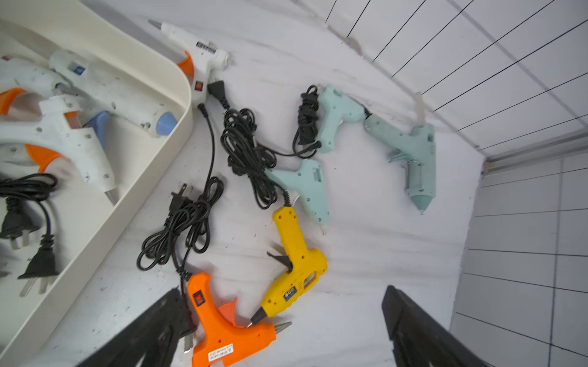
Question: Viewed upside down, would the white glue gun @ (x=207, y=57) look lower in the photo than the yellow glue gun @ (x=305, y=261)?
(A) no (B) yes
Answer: (B)

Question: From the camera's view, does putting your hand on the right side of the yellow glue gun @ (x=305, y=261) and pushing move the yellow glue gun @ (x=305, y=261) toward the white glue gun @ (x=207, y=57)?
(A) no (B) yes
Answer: (B)

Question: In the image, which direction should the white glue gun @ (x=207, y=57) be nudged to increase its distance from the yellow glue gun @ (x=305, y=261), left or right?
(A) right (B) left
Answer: (B)

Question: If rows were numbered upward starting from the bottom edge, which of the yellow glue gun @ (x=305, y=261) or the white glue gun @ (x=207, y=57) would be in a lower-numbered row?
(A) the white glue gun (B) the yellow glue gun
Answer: (B)

